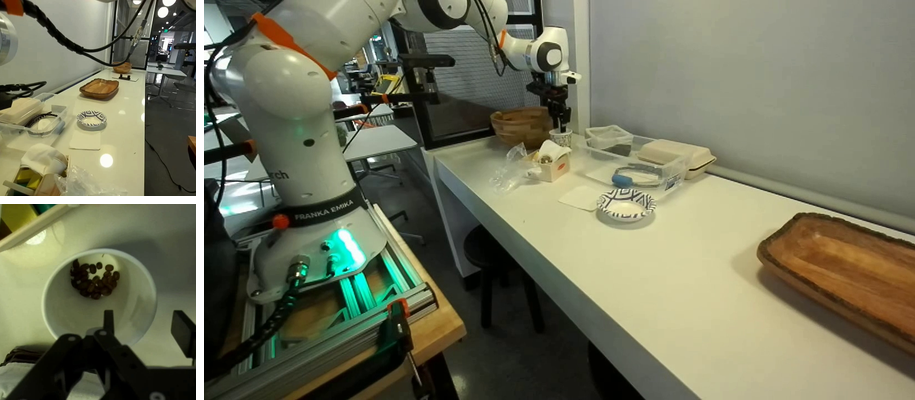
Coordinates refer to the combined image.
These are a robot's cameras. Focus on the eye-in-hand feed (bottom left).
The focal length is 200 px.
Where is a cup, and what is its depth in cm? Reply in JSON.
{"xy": [58, 310], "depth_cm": 18.2}
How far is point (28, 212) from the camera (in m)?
0.180
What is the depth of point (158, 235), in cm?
24.6
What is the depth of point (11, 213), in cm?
17.9
